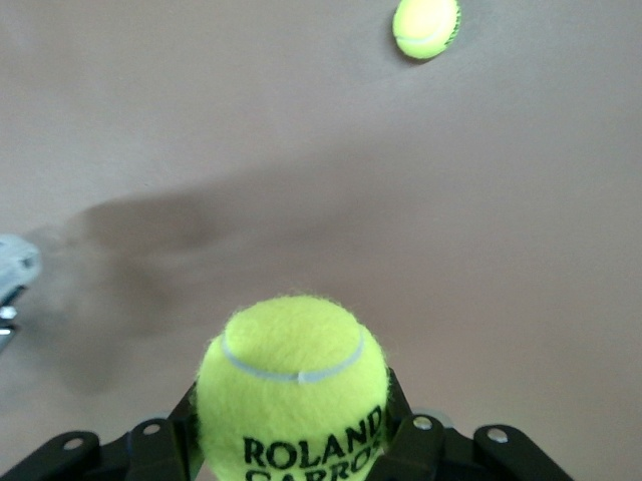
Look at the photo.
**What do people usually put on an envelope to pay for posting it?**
A postage stamp

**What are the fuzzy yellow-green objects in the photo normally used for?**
They are normally hit back and forth with rackets in a game of tennis.

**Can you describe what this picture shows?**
A tennis ball with dark lettering sits between two black gripper fingers above a plain greyish surface, with another tennis ball near the top and part of a pale object at the left edge.

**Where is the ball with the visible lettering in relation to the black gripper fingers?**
It is between the two black gripper fingers.

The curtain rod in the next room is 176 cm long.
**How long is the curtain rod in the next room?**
176 cm

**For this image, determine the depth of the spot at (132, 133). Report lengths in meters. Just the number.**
0.512

